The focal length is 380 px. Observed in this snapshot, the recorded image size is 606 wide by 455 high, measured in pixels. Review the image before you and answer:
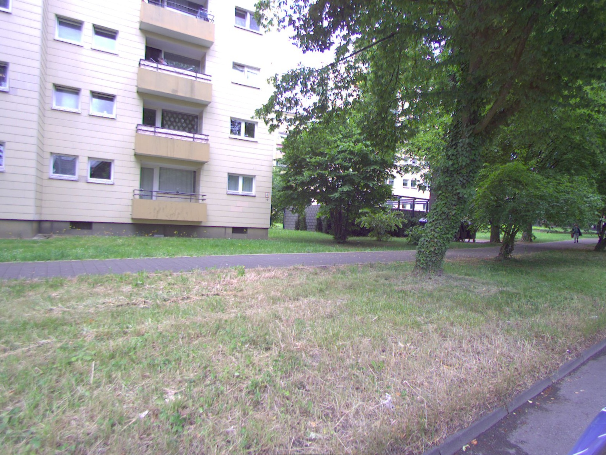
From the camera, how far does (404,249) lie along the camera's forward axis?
15149 millimetres

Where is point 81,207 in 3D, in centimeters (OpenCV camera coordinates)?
(-904, -79, 1558)

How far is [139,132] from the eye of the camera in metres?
15.8

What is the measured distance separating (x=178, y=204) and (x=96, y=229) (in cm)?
340

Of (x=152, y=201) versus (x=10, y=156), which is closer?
(x=10, y=156)

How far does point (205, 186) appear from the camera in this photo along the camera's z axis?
17.8 metres

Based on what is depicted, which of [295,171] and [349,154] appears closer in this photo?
[349,154]

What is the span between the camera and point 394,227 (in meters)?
22.3

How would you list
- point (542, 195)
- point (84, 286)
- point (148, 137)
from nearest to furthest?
point (84, 286) < point (542, 195) < point (148, 137)

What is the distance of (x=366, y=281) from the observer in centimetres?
701

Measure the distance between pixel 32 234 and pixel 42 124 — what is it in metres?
4.14

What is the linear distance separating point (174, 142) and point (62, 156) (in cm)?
434

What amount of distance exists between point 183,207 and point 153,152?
255 cm

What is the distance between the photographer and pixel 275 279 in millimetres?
6872

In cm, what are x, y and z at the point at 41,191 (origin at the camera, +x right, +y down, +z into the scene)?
(-1017, -135, 1485)

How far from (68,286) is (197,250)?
5684mm

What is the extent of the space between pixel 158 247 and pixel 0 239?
15.7 ft

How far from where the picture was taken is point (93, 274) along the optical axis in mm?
6583

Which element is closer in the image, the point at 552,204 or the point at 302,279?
the point at 302,279

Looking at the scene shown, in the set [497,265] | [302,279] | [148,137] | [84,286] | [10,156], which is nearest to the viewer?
[84,286]

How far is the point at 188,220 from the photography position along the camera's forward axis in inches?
688

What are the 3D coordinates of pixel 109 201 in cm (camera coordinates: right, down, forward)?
(-813, -106, 1600)

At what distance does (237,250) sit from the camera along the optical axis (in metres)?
11.6
